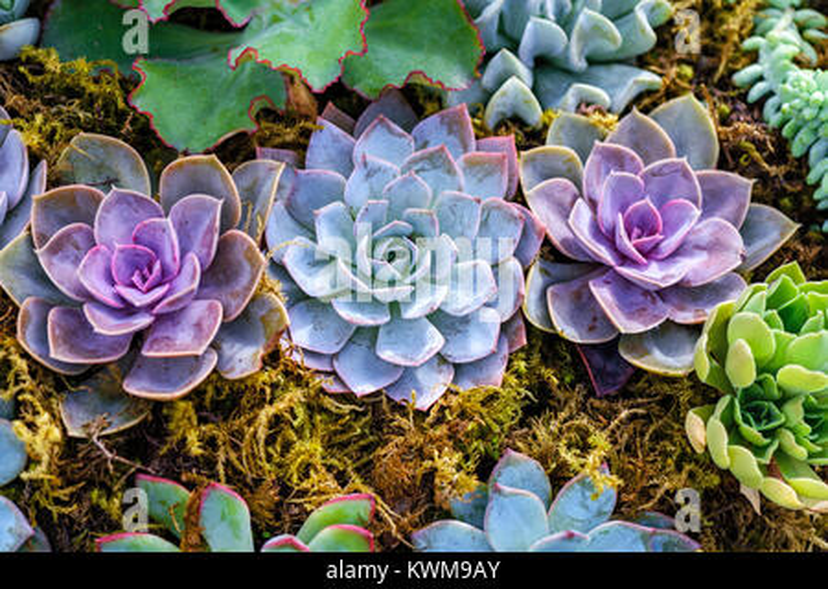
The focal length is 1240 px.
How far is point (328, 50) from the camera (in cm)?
48.9
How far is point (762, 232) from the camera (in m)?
0.51
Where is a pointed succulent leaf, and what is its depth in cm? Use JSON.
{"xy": [135, 543], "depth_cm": 44.3}
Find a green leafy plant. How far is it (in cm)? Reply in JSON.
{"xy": [236, 523], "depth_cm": 45.1}
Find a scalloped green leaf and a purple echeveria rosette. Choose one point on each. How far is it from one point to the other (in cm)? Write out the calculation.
Scalloped green leaf: at (205, 98), depth ≈ 50.7 cm
Purple echeveria rosette: at (402, 253), depth ≈ 49.0 cm
Offset across the image ≈ 10.3 cm
Depth offset = 50.7 − 49.0 = 1.7 cm
Total distance = √(offset across the image² + depth offset²) = √(10.3² + 1.7²) = 10.4 cm
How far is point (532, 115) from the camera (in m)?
0.54
